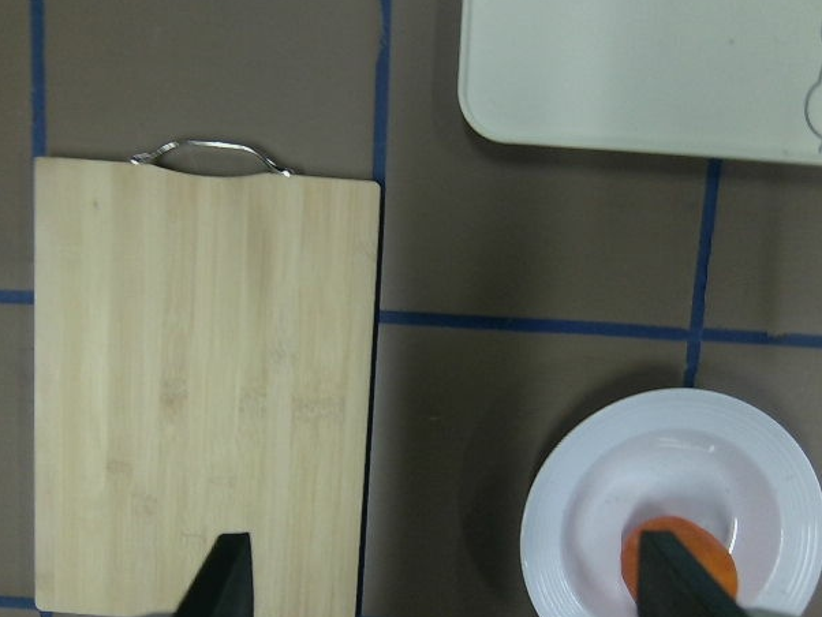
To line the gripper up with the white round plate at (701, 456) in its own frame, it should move 21.5 centimeters right and 7.6 centimeters down.
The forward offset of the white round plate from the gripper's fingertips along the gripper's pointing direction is 30.2 centimeters.
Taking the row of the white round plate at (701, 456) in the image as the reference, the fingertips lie below it.
